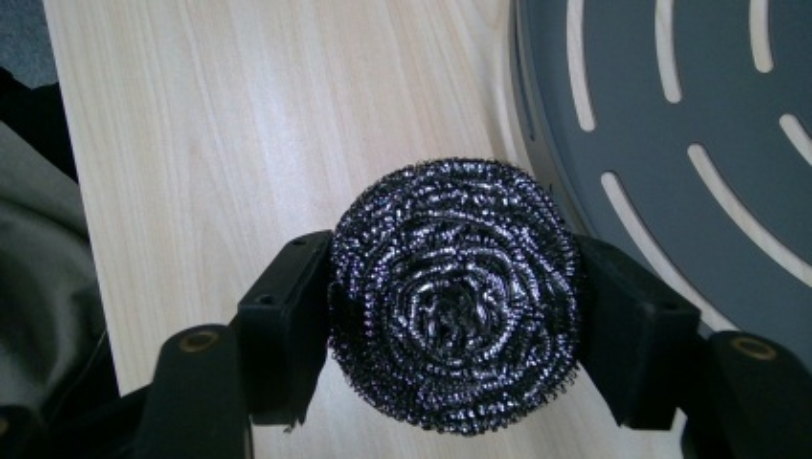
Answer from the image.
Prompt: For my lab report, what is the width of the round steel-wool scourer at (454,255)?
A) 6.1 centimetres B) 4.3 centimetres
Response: B)

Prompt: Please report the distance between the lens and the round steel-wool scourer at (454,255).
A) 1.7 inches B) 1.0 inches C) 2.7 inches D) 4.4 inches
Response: C)

